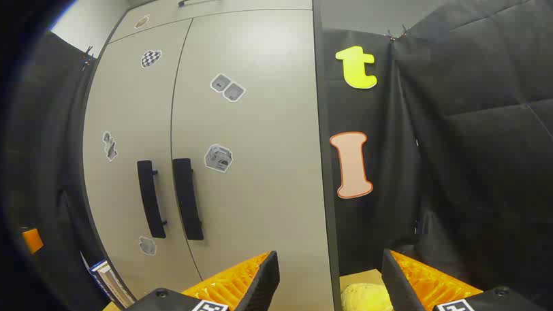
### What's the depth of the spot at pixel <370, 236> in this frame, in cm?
88.5 cm, roughly.

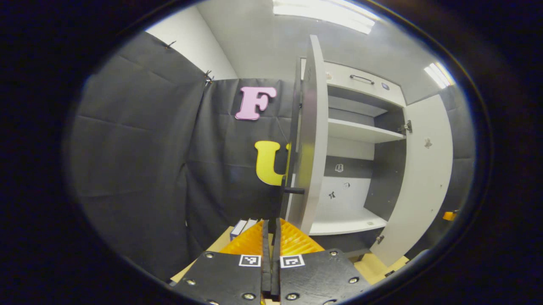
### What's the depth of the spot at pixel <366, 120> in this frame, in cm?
56.9 cm, roughly.

